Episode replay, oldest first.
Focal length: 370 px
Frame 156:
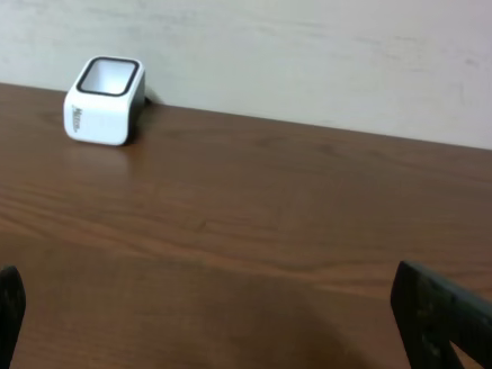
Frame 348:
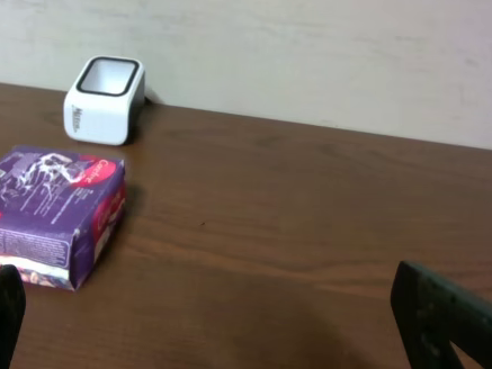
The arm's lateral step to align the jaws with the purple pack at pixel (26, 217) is 13.1 centimeters to the left.
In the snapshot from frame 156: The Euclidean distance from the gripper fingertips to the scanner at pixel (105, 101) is 39.9 centimeters.
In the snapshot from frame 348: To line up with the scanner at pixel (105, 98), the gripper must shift left.
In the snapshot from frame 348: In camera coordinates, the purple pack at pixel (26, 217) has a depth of 26.8 centimeters.
